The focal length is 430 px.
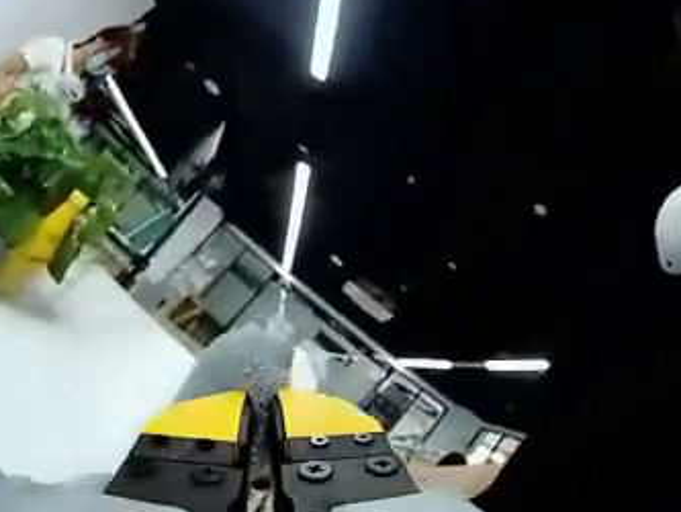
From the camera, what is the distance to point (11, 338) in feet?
1.476

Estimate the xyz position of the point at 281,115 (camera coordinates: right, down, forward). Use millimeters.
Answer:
(-538, -1294, 3837)

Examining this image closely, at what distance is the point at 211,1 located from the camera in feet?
9.838

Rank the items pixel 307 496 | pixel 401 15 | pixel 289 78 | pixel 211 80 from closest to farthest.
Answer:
pixel 307 496
pixel 401 15
pixel 289 78
pixel 211 80

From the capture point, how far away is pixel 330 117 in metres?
3.472

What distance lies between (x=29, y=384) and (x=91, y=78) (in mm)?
1498

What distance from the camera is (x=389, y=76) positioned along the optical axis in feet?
8.940

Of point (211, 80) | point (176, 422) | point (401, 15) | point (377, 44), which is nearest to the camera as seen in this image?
point (176, 422)

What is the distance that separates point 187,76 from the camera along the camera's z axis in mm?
4128

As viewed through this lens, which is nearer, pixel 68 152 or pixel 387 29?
pixel 68 152

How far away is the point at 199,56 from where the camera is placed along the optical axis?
3.719 meters

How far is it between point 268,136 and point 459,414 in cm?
455.7

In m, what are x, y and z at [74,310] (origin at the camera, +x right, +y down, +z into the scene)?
(-0.573, 0.138, 0.817)

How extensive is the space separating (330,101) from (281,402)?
343.7 centimetres

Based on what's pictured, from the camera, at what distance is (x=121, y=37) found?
144.6 centimetres

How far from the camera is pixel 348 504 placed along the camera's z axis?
6.5 centimetres

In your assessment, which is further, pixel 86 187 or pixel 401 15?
pixel 401 15

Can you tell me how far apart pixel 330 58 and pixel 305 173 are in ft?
6.187

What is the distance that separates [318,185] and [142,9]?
250.2 cm

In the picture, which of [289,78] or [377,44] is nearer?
[377,44]

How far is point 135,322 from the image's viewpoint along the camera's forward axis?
50.89 inches

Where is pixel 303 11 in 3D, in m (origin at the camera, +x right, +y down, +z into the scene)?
(-0.219, -1.694, 2.670)

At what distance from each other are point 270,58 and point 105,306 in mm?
2788
